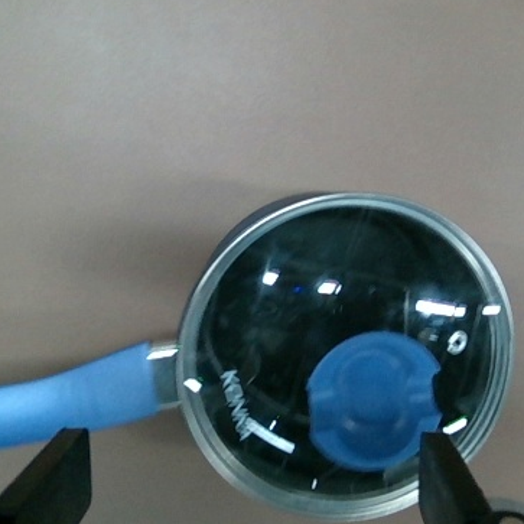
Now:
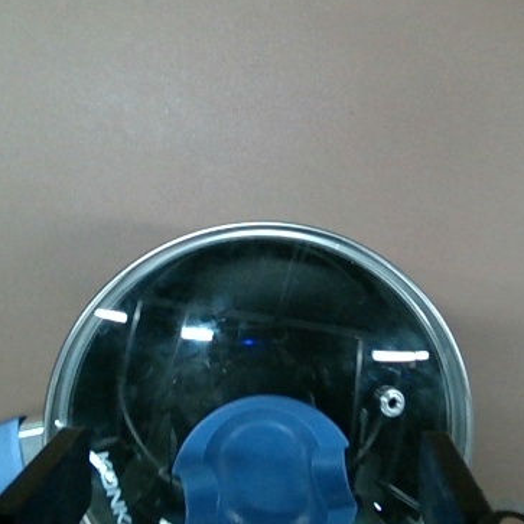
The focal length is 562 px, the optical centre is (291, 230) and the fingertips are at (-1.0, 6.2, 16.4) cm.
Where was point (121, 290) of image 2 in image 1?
[243, 246]
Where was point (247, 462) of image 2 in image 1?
[359, 382]
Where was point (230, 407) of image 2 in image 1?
[349, 342]
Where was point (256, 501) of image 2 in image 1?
[364, 410]
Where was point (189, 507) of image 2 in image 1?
[315, 412]
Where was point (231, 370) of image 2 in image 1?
[331, 313]
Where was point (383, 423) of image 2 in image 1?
[447, 359]
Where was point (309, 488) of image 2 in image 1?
[405, 402]
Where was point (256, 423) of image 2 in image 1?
[367, 354]
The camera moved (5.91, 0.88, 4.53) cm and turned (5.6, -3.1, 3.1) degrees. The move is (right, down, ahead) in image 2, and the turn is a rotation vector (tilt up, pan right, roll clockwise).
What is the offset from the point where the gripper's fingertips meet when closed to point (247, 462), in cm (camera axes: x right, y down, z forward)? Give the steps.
Same point in image 1: (359, 382)
Lens distortion: small
Without the rotation = (359, 382) rotated by (-5.6, 3.1, -3.1) degrees = (403, 439)
Parallax in x = 403 - 247 = 156 px
Pixels from centre = 403 - 291 = 112 px
Depth = (focal length × move right - pixels from centre × move ahead) / parallax = (562 × 5.91 - 112 × 4.53) / 156 = (3321.42 - 507.36) / 156 = 2814.06 / 156 = 18.0 cm
Right of the camera = (x - centre x) × depth / focal length = (247 - 291) × 18.0 / 562 = -1.4 cm
Down from the camera = (y - centre y) × depth / focal length = (462 - 230) × 18.0 / 562 = 7.4 cm
Offset = (right, down, depth) - fingertips = (-1.4, 7.4, 18.0) - (-1.0, 6.2, 16.4) = (-0.4, 1.2, 1.6) cm
Between the fingers? maybe
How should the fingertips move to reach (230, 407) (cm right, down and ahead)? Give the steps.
Same point in image 1: (349, 342)
Lens distortion: small
Without the rotation = (349, 342) rotated by (-5.6, 3.1, -3.1) degrees = (389, 397)
Parallax in x = 389 - 230 = 159 px
Pixels from centre = 389 - 291 = 98 px
Depth = (focal length × move right - pixels from centre × move ahead) / parallax = (562 × 5.91 - 98 × 4.53) / 159 = (3321.42 - 443.94) / 159 = 2877.48 / 159 = 18.1 cm
Right of the camera = (x - centre x) × depth / focal length = (230 - 291) × 18.1 / 562 = -2.0 cm
Down from the camera = (y - centre y) × depth / focal length = (407 - 230) × 18.1 / 562 = 5.7 cm
Offset = (right, down, depth) - fingertips = (-2.0, 5.7, 18.1) - (-1.0, 6.2, 16.4) = (-1.0, -0.5, 1.7) cm
Between the fingers? no
